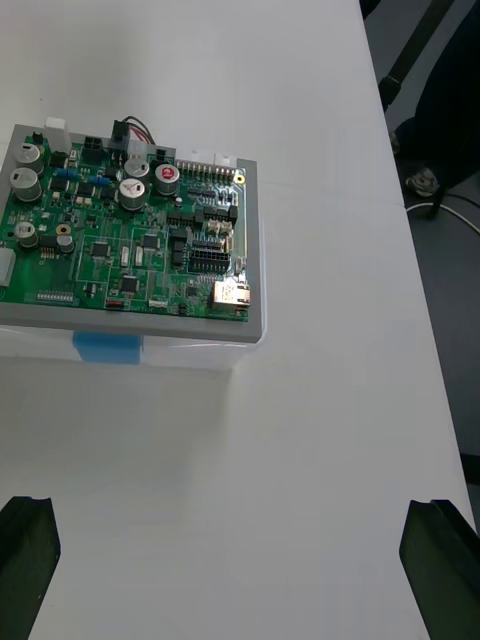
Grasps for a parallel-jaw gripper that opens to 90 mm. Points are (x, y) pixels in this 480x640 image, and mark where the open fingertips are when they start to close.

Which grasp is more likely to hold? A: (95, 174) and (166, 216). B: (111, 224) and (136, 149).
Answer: A

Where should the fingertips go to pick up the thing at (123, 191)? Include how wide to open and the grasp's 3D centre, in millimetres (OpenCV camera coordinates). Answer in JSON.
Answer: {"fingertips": [[119, 163], [150, 215]], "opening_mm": 52, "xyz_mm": [-74, -98, 290]}

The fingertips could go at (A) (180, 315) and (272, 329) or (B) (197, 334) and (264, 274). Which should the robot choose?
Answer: B

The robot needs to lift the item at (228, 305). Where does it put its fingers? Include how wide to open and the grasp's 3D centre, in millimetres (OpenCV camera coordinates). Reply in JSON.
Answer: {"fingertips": [[228, 325], [229, 275]], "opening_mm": 38, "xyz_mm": [-4, -15, 271]}

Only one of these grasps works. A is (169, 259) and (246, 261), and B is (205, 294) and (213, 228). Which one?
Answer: A

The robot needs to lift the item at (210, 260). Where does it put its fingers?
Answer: [[160, 260], [255, 262]]

